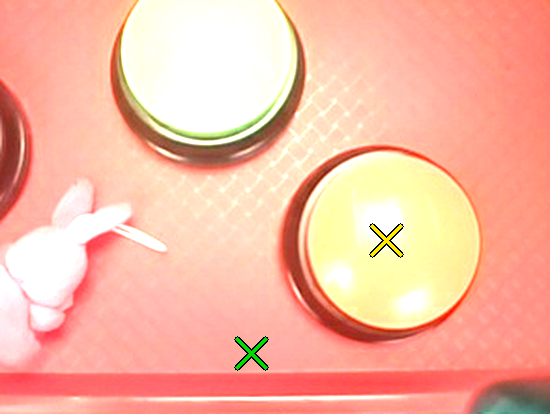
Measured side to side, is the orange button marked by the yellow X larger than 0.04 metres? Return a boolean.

True

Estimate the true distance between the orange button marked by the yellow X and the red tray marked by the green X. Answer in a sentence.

My estimate is 0.079 metres.

